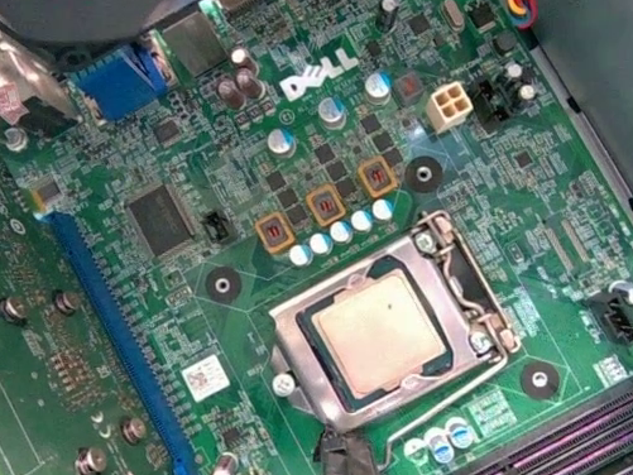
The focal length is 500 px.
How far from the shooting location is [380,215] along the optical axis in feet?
0.516

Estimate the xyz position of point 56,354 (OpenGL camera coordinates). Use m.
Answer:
(-0.067, -0.030, -0.127)

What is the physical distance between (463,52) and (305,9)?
0.055 m

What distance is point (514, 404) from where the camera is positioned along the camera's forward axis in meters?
0.158

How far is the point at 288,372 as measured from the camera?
16.0 centimetres

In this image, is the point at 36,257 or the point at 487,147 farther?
the point at 487,147

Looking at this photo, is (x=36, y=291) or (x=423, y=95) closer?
(x=36, y=291)

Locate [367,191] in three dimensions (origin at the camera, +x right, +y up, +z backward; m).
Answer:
(0.016, 0.015, -0.161)

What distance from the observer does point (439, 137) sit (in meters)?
0.166

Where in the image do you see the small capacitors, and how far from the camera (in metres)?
[442, 442], 0.154 metres

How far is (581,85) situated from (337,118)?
81 mm

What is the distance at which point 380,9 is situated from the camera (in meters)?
0.160

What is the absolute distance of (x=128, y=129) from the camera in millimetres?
172

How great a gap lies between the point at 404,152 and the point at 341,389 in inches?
3.15

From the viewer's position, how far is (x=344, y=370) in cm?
15.6

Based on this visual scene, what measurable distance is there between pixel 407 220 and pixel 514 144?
0.043 metres

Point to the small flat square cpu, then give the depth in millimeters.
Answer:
[380, 331], 156 millimeters

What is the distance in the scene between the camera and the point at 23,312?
121 millimetres
